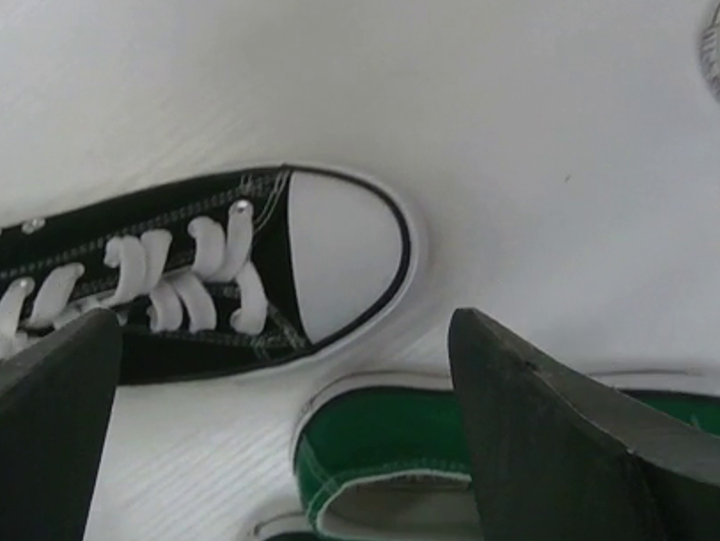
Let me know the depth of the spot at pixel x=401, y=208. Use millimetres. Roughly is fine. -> 276
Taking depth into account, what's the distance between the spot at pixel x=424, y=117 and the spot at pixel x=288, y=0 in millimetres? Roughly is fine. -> 81
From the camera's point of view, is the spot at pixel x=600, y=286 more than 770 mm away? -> No
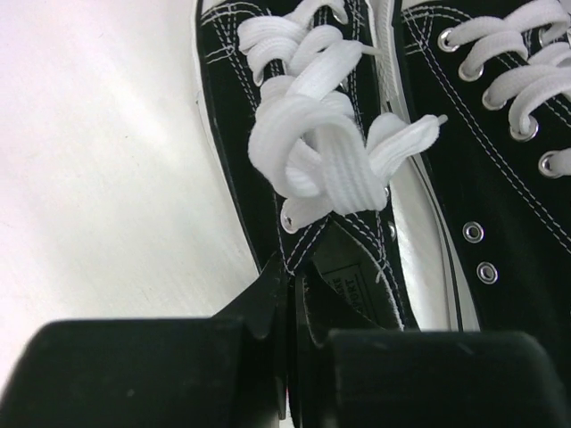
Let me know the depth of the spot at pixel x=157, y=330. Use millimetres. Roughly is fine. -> 34
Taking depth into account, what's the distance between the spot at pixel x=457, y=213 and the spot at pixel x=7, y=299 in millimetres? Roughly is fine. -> 222
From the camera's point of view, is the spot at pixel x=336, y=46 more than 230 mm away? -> No
